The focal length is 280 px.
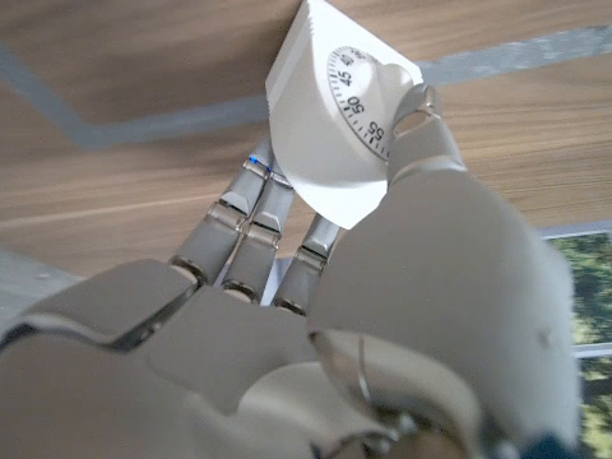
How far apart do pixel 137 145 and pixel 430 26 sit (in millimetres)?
181

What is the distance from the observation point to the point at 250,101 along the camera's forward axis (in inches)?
6.44

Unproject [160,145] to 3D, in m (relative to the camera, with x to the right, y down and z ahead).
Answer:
(-0.097, -0.051, 0.189)

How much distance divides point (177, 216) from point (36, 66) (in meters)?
0.134

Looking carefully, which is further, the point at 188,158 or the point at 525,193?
the point at 525,193

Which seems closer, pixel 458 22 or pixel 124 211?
pixel 458 22

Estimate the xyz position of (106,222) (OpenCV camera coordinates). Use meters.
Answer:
(-0.189, -0.006, 0.265)

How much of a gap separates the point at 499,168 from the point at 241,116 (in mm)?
191

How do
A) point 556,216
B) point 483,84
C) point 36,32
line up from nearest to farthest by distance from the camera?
point 36,32, point 483,84, point 556,216

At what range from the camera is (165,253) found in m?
0.325

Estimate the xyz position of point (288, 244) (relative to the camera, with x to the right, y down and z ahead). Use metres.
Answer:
(-0.019, 0.016, 0.313)

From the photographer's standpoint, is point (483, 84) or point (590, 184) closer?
point (483, 84)

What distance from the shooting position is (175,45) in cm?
13.7

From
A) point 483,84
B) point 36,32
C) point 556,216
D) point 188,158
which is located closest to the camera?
point 36,32

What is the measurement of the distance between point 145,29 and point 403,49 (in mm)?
121

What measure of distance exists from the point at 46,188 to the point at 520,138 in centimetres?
35.0

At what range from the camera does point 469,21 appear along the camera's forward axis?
0.436 ft

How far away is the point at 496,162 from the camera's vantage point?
0.211 meters

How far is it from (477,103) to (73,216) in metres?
0.328

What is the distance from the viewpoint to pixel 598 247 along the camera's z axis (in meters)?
0.967

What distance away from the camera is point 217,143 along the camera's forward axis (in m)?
0.189

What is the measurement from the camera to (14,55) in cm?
13.8

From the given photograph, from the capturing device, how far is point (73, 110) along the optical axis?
6.45 inches
